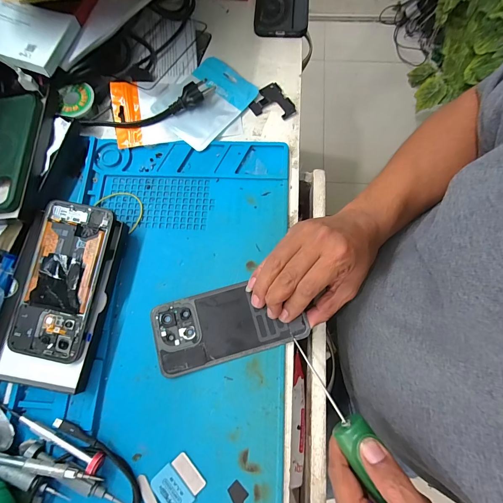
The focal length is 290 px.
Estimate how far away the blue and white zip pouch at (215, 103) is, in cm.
37.7
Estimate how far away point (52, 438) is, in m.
0.269
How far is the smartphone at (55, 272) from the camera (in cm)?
30.1
